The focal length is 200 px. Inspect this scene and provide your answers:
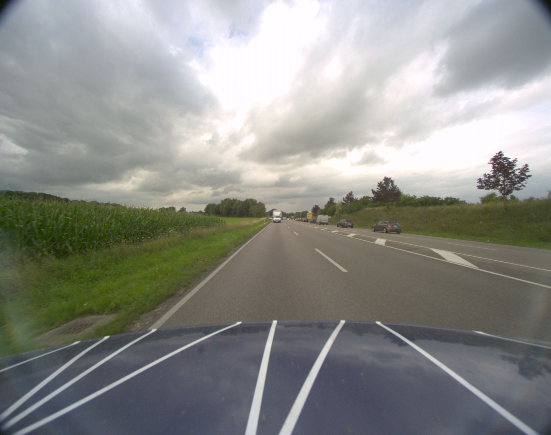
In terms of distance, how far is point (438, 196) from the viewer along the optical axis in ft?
117

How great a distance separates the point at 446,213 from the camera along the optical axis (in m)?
25.0

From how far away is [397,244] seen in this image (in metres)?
12.3

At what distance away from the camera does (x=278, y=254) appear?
348 inches

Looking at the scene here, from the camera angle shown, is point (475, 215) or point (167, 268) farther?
point (475, 215)

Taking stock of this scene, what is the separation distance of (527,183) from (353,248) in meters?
21.2

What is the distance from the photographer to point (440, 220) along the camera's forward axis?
24.1 metres

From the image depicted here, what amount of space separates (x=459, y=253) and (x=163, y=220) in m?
15.4

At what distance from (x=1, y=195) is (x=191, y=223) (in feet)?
30.7

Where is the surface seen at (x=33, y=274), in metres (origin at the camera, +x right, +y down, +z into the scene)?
(-5.81, 1.38, 4.78)

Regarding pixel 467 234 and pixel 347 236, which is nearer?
pixel 347 236

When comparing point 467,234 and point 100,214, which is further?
point 467,234

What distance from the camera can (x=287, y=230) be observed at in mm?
24036

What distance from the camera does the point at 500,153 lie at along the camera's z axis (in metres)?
18.7

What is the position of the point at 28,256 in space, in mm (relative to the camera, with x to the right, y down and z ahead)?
(-7478, 1189, 6045)

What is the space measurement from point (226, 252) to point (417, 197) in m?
44.2

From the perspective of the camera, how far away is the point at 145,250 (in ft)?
28.5

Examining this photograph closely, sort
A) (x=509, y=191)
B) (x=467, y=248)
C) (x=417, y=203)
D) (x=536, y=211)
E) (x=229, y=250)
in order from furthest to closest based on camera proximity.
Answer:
(x=417, y=203)
(x=509, y=191)
(x=536, y=211)
(x=467, y=248)
(x=229, y=250)

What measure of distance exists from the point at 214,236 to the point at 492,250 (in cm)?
1769

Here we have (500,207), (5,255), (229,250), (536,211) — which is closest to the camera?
(5,255)

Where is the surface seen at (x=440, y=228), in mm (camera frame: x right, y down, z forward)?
(18775, 1266, 22968)

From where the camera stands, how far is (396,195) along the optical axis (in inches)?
1519

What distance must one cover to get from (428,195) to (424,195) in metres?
0.60
